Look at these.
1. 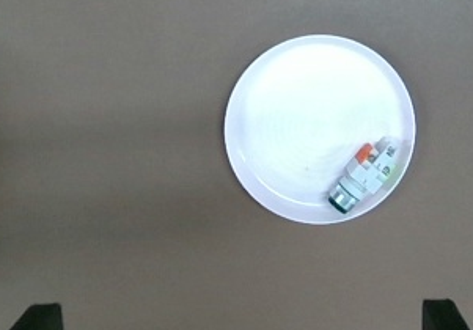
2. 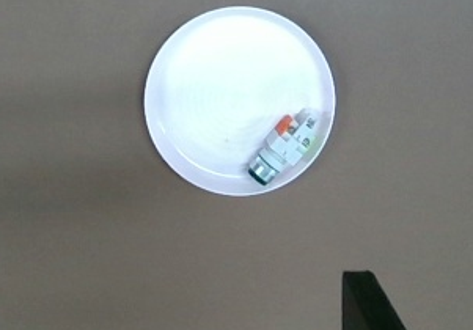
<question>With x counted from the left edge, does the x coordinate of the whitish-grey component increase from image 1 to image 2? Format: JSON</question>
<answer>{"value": "no"}</answer>
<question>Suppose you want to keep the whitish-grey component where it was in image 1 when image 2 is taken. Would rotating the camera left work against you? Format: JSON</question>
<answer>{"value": "no"}</answer>
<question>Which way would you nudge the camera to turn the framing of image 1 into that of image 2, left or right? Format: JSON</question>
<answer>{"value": "right"}</answer>
